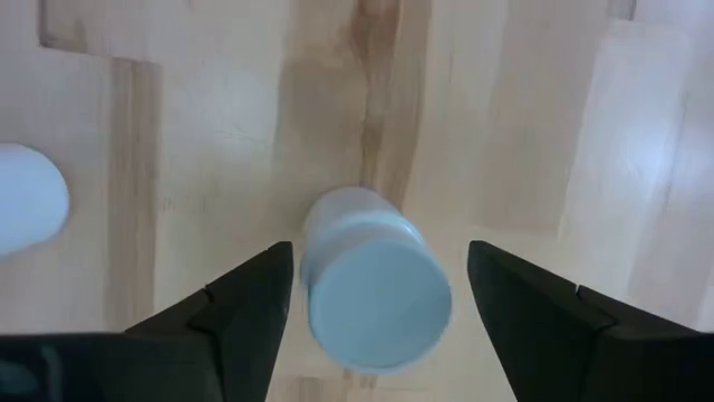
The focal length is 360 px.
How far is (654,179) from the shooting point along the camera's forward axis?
6.65 inches

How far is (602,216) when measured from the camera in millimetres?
169

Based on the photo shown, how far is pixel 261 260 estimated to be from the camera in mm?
89

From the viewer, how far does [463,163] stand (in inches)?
6.19

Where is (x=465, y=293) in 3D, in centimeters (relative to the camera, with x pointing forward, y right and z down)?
(16.8, 5.1, 4.2)

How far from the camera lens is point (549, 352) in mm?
72

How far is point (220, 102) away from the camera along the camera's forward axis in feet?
0.465

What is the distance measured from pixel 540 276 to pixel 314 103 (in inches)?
4.08

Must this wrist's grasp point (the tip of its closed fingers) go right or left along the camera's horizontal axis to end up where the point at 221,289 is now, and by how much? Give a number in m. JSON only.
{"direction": "left", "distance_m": 0.037}

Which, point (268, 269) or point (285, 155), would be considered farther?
point (285, 155)

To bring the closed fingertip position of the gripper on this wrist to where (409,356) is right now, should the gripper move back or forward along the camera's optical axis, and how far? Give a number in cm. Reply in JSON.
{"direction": "back", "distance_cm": 2.2}

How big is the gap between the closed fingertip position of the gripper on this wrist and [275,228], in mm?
63

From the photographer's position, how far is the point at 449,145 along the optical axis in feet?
0.509

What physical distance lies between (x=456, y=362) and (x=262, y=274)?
13.1 centimetres

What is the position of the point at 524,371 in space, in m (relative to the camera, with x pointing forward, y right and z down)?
(0.080, 0.038, 0.038)

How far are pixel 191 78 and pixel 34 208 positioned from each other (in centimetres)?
7.1

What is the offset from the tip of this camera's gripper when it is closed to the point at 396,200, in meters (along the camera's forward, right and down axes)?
(0.047, 0.007, -0.019)

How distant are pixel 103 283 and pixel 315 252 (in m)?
0.110

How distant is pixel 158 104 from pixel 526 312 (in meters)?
0.143

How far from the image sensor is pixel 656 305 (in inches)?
7.11

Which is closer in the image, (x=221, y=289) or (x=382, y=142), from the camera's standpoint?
(x=221, y=289)

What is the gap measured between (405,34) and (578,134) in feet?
0.292

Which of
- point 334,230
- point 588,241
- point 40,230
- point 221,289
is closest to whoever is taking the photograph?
point 221,289

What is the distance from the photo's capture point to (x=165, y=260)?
0.150 metres

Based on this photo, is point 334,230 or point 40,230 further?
point 40,230

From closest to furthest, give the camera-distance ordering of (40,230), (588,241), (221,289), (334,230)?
(221,289)
(334,230)
(40,230)
(588,241)

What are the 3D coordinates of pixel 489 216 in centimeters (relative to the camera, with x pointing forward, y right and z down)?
(16.3, 6.0, 0.6)
